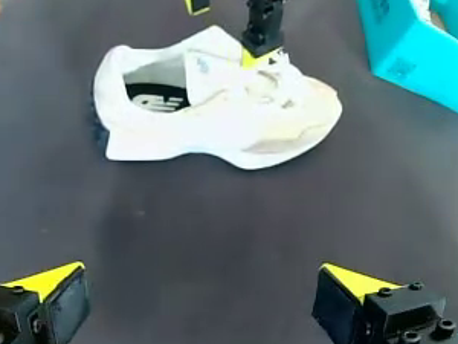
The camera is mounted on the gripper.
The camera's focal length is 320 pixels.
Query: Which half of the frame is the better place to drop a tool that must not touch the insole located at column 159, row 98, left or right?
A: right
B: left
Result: A
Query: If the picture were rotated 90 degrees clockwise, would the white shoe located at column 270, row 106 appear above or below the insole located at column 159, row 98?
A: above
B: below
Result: B
